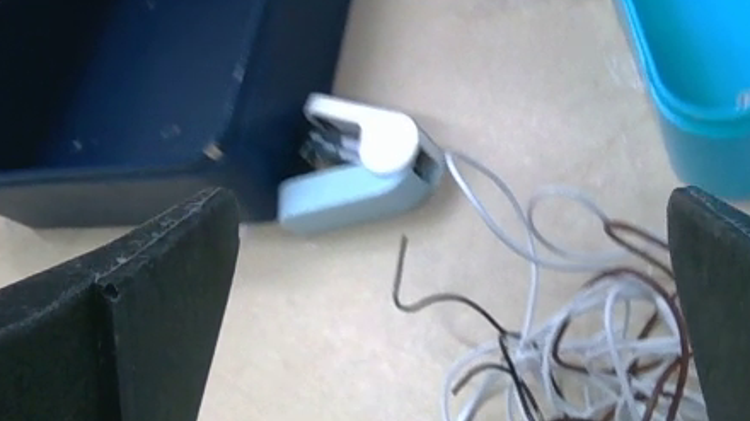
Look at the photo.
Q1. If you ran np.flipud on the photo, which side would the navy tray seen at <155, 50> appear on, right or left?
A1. left

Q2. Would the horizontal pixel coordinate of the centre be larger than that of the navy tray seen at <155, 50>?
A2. yes

